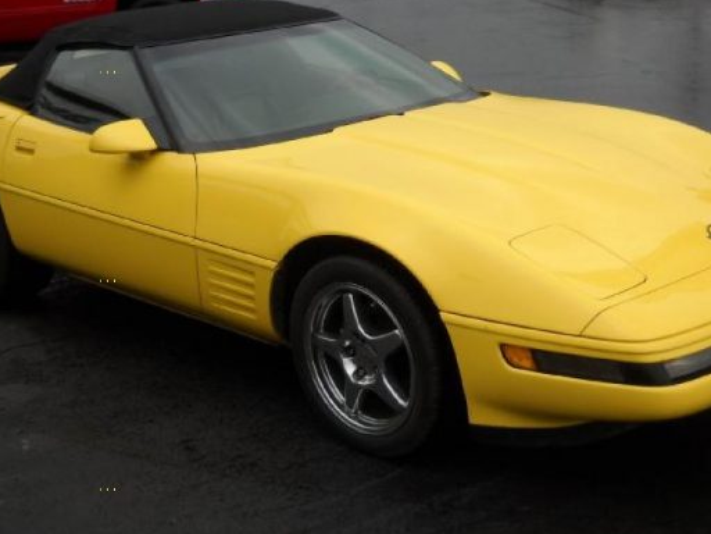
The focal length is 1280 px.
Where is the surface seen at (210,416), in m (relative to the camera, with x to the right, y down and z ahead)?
(-0.51, 0.53, 4.54)

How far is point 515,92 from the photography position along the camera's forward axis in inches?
439

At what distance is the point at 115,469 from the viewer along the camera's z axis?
13.6 feet

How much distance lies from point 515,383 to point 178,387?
5.36 ft

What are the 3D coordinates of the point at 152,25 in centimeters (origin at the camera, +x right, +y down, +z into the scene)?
(-85, -101, 531)

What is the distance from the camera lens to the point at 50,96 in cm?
547

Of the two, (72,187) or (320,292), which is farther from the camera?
(72,187)

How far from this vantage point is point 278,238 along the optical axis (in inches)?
166

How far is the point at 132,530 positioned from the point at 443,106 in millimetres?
2193

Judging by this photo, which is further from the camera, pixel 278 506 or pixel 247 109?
pixel 247 109

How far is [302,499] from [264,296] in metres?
0.76

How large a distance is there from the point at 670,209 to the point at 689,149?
72cm

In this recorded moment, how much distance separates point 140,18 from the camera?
546 cm

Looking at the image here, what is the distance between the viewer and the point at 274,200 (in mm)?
4269

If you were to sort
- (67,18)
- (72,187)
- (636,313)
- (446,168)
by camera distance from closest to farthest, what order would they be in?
(636,313), (446,168), (72,187), (67,18)

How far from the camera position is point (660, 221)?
3.96 m

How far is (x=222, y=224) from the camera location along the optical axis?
4.43 m

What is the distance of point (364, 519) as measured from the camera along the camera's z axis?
372 cm

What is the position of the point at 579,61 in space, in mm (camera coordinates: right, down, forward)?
(2282, -2083, 12858)

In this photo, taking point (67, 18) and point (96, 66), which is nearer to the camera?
point (96, 66)

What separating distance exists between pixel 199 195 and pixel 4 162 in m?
1.37

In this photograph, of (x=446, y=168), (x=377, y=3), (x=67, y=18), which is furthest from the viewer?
(x=377, y=3)

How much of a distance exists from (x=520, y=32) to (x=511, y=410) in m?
12.3
